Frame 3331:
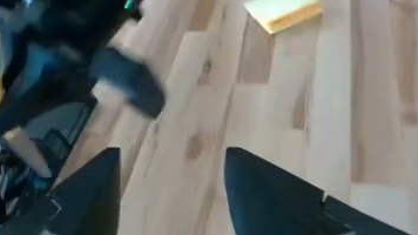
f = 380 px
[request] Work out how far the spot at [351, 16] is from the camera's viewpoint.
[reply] roughly 52.6 centimeters
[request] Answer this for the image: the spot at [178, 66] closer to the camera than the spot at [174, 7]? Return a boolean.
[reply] true
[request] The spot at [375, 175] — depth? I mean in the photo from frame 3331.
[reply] roughly 38.7 centimeters
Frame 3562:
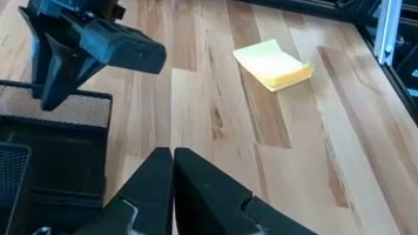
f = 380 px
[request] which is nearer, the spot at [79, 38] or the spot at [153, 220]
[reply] the spot at [153, 220]
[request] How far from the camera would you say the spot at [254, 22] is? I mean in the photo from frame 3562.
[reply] roughly 60.6 centimeters
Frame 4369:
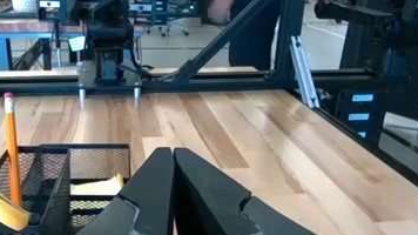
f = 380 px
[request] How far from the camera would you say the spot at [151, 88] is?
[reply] roughly 77.1 centimeters
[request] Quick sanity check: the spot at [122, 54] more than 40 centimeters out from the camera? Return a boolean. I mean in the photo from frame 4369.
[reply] true
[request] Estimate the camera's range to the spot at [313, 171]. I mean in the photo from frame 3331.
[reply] roughly 40.0 centimeters
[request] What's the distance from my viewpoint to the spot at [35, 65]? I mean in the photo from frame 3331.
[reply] roughly 23.4 centimeters
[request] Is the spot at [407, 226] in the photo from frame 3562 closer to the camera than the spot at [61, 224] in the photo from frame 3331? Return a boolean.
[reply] false
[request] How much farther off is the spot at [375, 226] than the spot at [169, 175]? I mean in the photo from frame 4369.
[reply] roughly 34.5 centimeters
